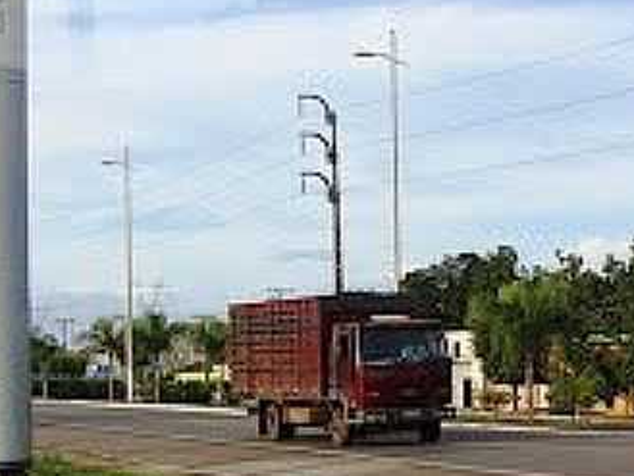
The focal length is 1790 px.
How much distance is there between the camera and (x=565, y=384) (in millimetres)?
50023

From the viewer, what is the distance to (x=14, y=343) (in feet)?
77.8

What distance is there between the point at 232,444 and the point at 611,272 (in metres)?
24.2

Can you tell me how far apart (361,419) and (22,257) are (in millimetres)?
10062

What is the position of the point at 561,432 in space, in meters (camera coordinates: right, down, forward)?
(5.17, 4.12, 37.52)

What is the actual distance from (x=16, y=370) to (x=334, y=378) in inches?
400

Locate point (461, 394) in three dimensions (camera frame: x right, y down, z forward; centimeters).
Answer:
(500, 541, 6178)

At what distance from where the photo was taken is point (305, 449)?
3149 centimetres

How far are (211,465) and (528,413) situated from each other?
2459 centimetres

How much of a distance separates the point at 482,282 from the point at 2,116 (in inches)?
1855

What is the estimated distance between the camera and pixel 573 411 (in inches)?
1946

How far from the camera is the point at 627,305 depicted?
2034 inches

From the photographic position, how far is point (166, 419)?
51320mm

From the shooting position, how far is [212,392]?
246 feet

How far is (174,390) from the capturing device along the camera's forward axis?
257 feet

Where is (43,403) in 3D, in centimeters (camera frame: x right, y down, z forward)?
(-1194, 728, 7936)

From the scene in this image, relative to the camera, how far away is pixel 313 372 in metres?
33.6
